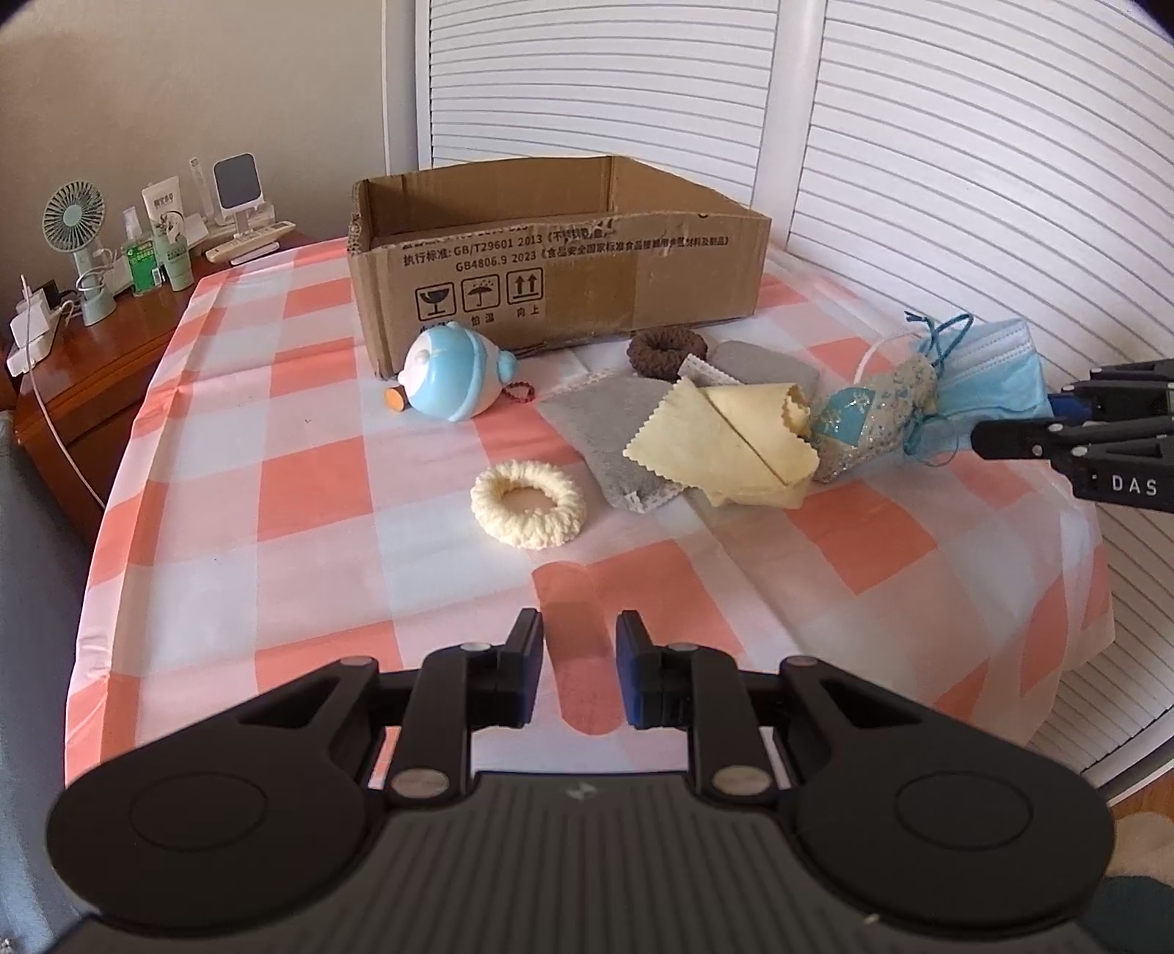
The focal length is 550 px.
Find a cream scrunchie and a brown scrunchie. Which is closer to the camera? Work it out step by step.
Cream scrunchie: at (532, 528), depth ≈ 20.6 cm
Brown scrunchie: at (658, 352), depth ≈ 29.8 cm
Compare the depths: 20.6 < 29.8
Answer: cream scrunchie
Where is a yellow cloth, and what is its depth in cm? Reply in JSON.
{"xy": [731, 442], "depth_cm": 21.9}
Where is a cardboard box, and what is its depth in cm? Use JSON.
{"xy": [536, 253], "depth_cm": 26.8}
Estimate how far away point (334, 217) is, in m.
0.914
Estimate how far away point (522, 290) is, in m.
0.280
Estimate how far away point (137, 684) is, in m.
0.149
